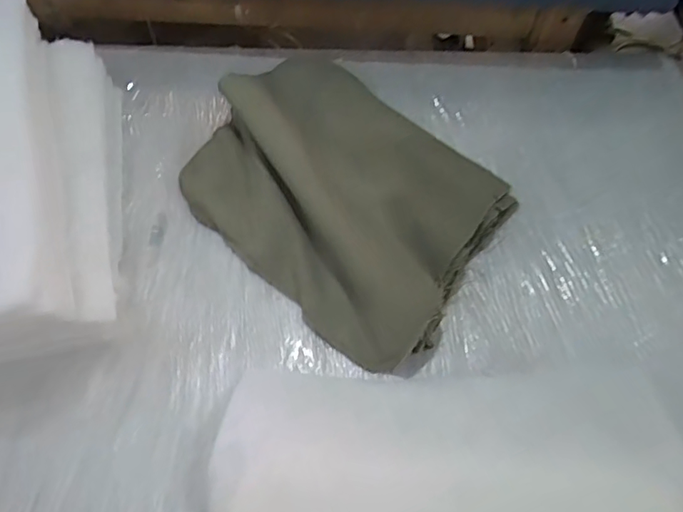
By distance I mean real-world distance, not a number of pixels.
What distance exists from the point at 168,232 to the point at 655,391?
683mm

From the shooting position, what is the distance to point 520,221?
80.8cm

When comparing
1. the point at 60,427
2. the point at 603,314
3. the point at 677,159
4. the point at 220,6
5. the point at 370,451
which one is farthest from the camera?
the point at 220,6

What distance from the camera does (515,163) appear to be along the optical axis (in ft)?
2.860

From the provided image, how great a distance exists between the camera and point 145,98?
0.939m

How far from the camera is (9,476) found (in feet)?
1.992

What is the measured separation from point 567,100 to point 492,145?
19.2cm

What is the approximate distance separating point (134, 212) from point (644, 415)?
2.405 ft

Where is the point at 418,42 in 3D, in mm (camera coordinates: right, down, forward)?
(299, -834, 2093)

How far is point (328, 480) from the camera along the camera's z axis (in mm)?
529

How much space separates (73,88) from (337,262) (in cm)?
49.0

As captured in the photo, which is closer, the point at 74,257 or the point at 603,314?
the point at 74,257

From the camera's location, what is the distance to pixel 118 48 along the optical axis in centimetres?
100.4

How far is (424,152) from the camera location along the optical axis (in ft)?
2.724

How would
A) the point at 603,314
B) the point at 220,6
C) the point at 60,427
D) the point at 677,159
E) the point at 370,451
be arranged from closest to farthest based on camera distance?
the point at 370,451, the point at 60,427, the point at 603,314, the point at 677,159, the point at 220,6

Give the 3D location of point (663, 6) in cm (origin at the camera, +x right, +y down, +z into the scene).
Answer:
(54.6, -42.5, 93.2)

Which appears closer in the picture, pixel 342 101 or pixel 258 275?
pixel 258 275

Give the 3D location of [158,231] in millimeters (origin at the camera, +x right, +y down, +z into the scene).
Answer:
(-276, -37, 787)

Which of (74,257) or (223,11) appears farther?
(223,11)

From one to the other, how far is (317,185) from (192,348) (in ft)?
0.931

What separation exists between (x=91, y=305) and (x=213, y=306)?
160 millimetres

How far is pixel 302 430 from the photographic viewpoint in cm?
56.7

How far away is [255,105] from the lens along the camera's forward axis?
84.4 centimetres
